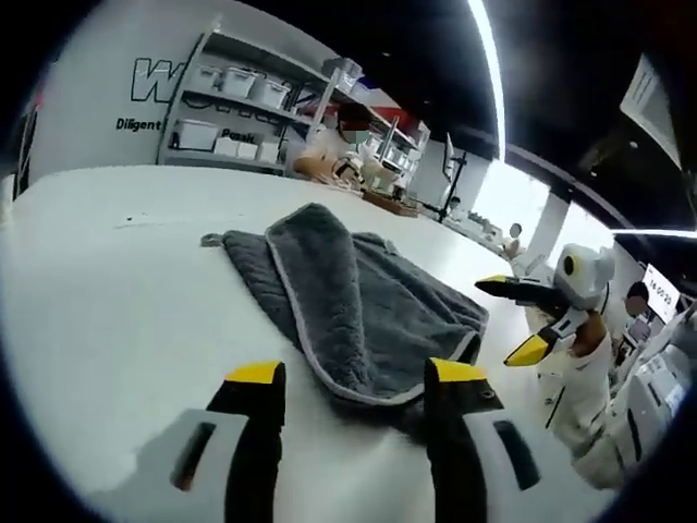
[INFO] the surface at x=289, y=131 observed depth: 263.2 cm.
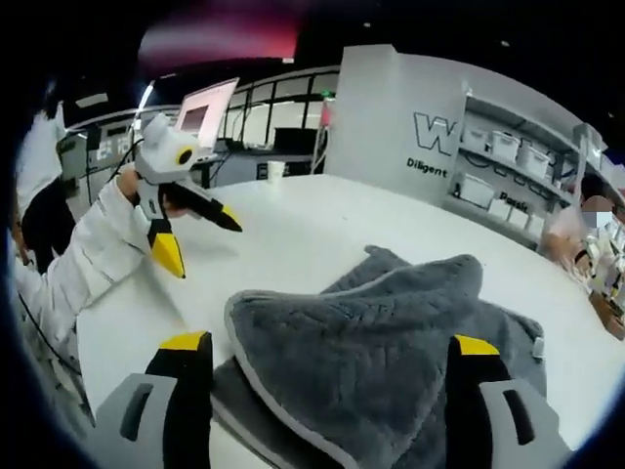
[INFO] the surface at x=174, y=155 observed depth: 18.1 cm.
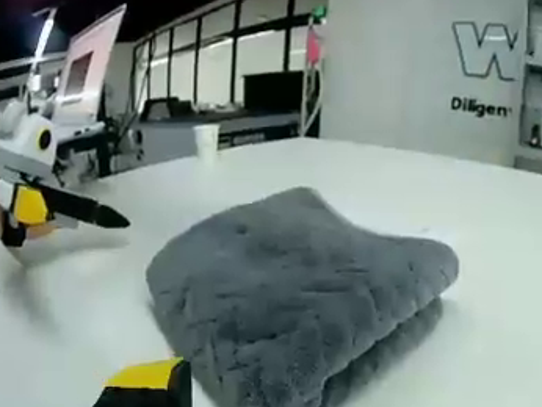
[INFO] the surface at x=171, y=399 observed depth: 8.0 cm.
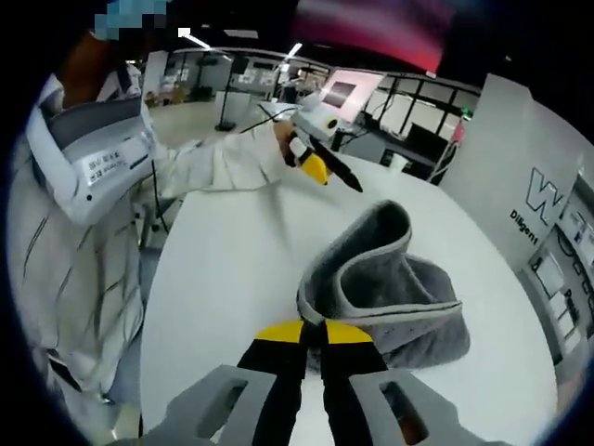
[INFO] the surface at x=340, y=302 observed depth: 12.1 cm.
